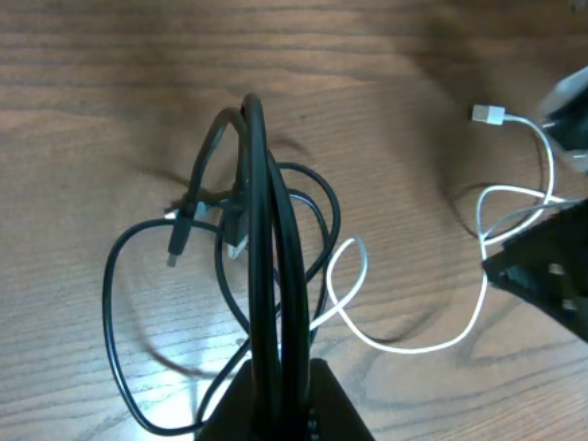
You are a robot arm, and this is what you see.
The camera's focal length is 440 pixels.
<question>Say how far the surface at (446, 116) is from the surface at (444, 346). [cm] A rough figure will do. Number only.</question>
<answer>18</answer>
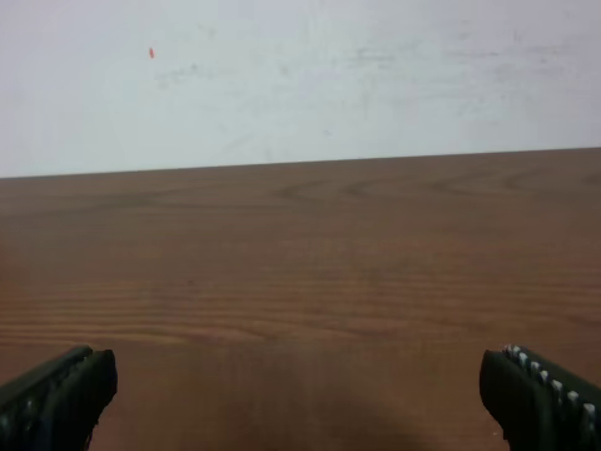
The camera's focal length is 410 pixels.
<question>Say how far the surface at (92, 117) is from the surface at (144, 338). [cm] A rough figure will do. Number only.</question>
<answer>41</answer>
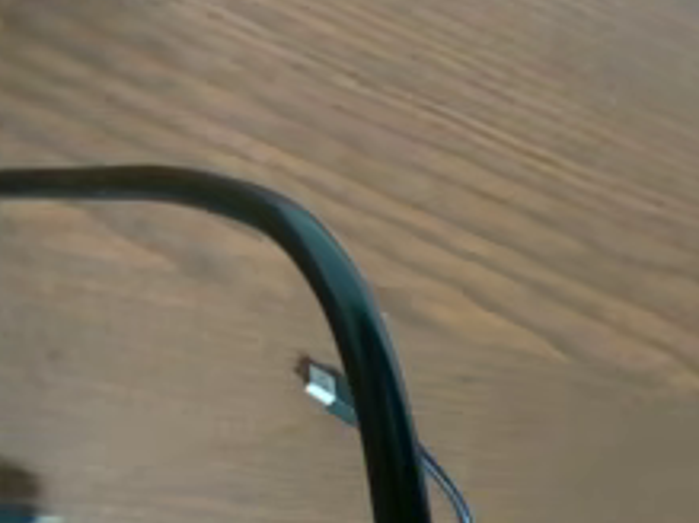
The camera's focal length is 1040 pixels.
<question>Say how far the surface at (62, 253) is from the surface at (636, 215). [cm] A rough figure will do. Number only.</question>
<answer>27</answer>
